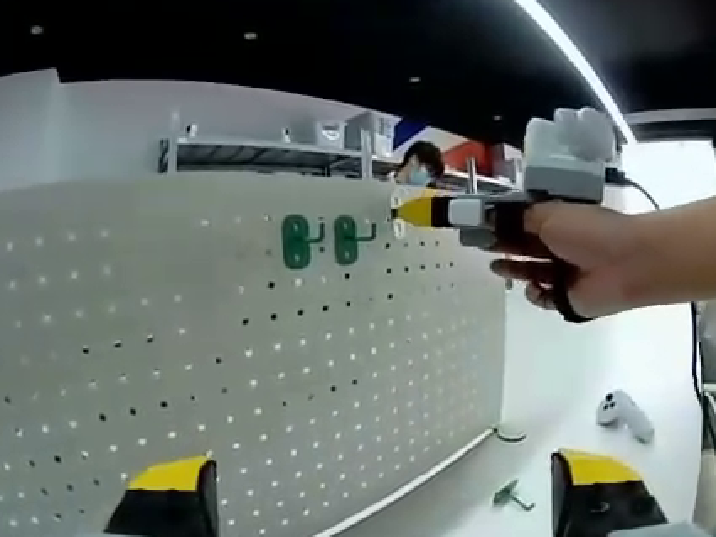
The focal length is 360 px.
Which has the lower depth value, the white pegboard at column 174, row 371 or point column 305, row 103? the white pegboard at column 174, row 371
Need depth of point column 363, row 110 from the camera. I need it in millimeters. 3534 mm
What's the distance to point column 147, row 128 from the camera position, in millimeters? 2237 mm
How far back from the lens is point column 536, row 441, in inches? 17.9 in
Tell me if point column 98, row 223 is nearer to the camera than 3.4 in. no
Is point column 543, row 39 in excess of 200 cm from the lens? yes
